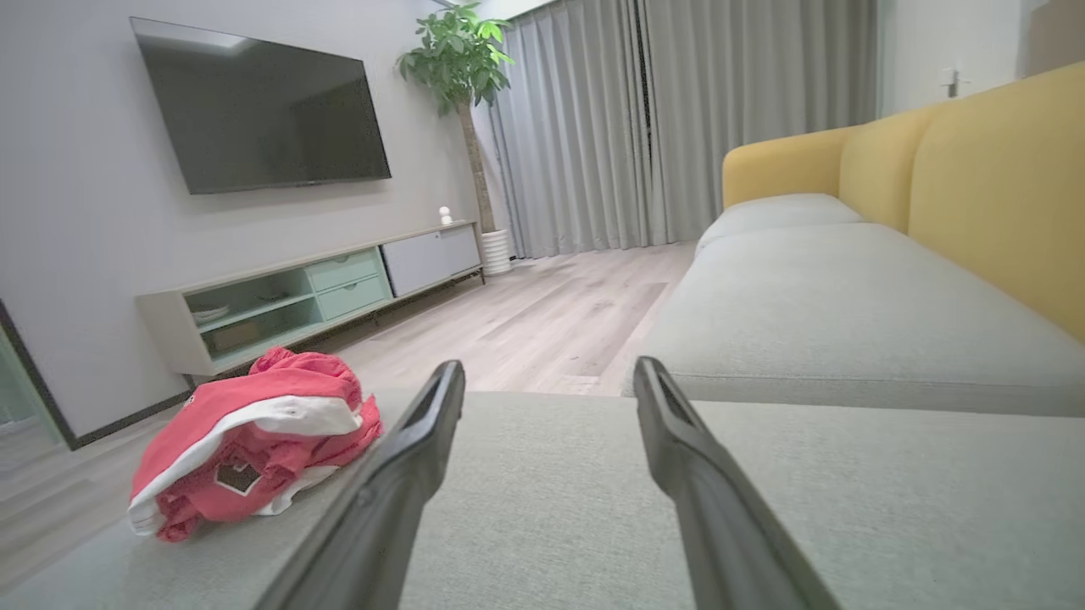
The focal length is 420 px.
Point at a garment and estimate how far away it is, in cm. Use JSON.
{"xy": [255, 428], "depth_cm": 33.4}
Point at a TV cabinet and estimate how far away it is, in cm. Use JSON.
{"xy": [314, 291], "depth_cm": 201.4}
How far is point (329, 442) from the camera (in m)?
0.41
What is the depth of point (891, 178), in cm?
128.8
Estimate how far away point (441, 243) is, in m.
2.75
